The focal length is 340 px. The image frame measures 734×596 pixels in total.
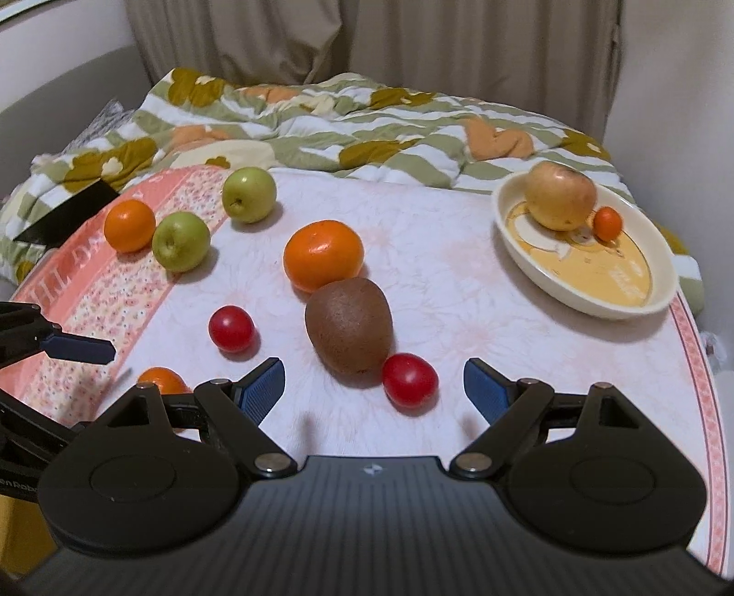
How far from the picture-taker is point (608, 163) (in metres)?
0.80

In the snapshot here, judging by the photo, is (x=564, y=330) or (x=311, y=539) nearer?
(x=311, y=539)

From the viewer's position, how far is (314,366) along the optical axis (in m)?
0.22

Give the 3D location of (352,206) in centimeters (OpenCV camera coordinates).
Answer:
(-1.8, -7.6, 33.7)

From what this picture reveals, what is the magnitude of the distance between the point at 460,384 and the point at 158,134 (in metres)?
1.11

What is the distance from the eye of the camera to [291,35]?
1.07 meters

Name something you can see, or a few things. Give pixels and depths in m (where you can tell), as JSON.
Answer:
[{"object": "cream bowl", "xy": [642, 303]}, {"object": "yellow apple", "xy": [561, 202], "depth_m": 0.265}, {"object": "striped floral quilt", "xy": [349, 133], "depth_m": 0.891}, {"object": "red cherry tomato", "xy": [409, 379], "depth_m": 0.186}, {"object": "tiny orange", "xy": [607, 223], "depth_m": 0.279}, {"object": "brown kiwi", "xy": [350, 326], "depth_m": 0.195}]

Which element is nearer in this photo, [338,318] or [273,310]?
[338,318]

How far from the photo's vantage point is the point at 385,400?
0.20m

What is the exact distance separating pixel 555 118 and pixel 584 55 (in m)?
0.34

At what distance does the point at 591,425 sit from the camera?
6.2 cm

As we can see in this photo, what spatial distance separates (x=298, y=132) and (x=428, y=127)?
364 mm

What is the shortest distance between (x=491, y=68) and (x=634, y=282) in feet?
4.18

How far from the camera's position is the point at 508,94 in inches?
47.84

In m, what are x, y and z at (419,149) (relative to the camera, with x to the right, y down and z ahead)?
(0.108, -0.293, 0.715)

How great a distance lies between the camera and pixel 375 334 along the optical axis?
0.20m

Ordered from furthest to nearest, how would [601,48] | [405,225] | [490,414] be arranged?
[601,48], [405,225], [490,414]

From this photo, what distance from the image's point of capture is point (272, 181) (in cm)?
30.6
